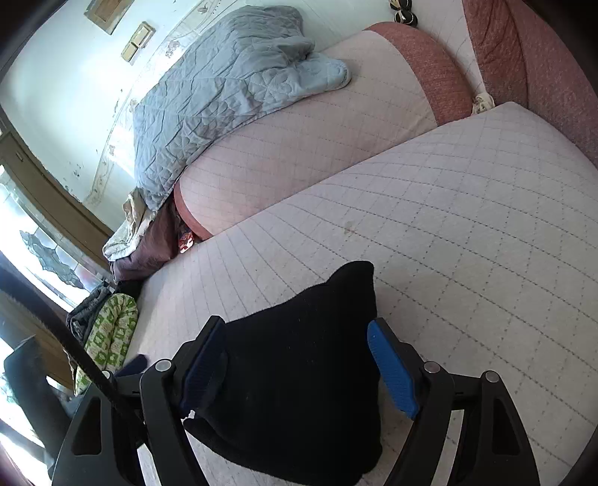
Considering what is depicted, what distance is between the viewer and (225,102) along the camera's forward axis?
34.8cm

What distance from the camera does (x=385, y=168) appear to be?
0.316 m

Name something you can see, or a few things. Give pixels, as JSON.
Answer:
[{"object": "pants", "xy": [299, 374]}]

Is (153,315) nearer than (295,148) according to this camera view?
No

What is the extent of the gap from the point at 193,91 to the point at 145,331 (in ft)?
2.037

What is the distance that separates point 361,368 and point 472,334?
0.095 m

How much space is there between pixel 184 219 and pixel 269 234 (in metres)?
0.382

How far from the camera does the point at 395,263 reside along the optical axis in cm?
21.3

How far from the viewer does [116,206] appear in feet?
3.387

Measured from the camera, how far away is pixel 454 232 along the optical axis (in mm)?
185

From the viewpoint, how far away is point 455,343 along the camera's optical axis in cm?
13.5

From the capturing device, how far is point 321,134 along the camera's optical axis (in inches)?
14.59

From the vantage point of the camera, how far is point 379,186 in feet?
0.973

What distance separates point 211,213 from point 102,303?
1.624 feet

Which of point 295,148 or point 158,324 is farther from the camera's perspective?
point 158,324

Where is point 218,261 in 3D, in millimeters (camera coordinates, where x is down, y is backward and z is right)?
(10, -470, -164)

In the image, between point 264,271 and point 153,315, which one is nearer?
point 264,271

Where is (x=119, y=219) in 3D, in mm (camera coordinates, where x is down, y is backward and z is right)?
(-232, -1121, -1113)
